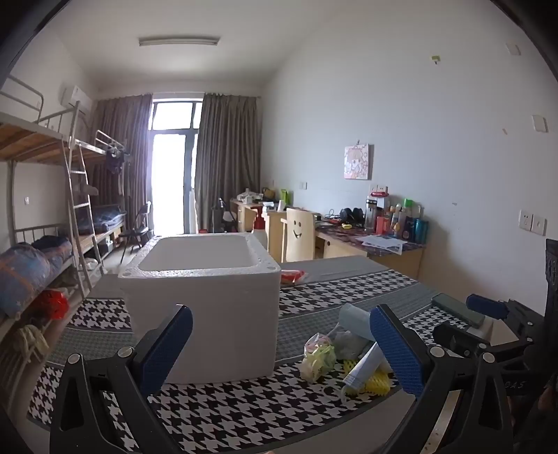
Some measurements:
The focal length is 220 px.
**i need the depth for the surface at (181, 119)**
Approx. 319.1 centimeters

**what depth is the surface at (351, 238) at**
Approx. 112.1 centimeters

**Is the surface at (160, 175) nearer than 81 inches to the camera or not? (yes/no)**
No

